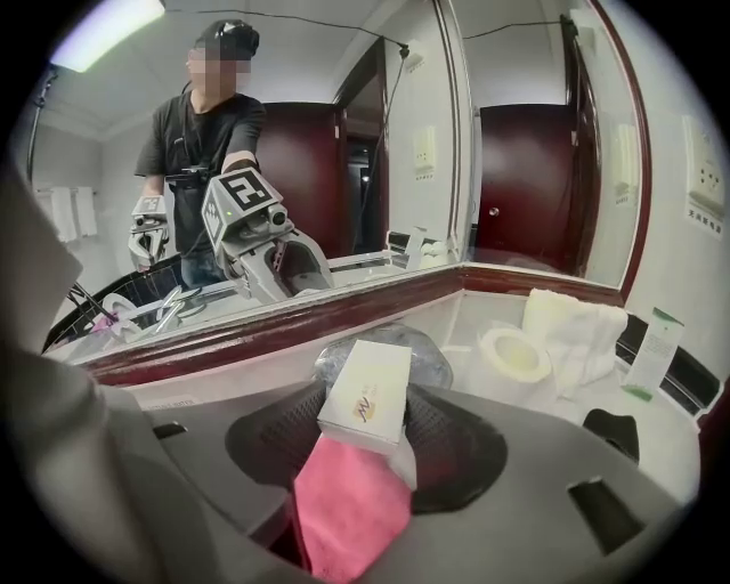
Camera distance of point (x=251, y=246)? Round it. 15 cm.
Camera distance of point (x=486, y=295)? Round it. 20 cm.
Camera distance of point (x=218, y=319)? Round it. 10 cm.
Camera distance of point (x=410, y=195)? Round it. 61 cm.
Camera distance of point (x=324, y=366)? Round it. 13 cm.
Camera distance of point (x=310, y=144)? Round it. 101 cm.
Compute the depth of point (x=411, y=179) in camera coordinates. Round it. 58 cm.
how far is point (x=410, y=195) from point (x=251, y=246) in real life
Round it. 65 cm.
